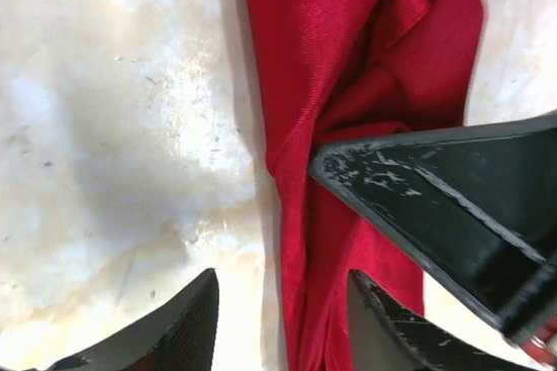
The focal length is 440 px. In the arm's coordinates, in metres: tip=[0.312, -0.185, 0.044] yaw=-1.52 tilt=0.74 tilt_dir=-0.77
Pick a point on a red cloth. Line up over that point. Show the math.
Red cloth: pixel (366, 44)
Spot straight below the gripper: (244, 251)
Error right in the image: about 0.047 m
Error up in the image: about 0.075 m
Image right, in the arm's axes = (cos(yaw), sin(yaw)) = (cos(-1.52), sin(-1.52)) = (0.051, -0.999)
Image up, in the arm's axes = (-sin(yaw), cos(yaw)) = (0.999, 0.051)
Move = error right * image right + error up * image up = 0.047 * (0.051, -0.999) + 0.075 * (0.999, 0.051) = (0.077, -0.043) m
Target = tip + move = (0.312, -0.185) + (0.077, -0.043) = (0.389, -0.228) m
Length of the move = sqrt(0.077^2 + (-0.043)^2) = 0.088 m
Lined up before moving (within 0.02 m)? 0.088 >= 0.02, so no
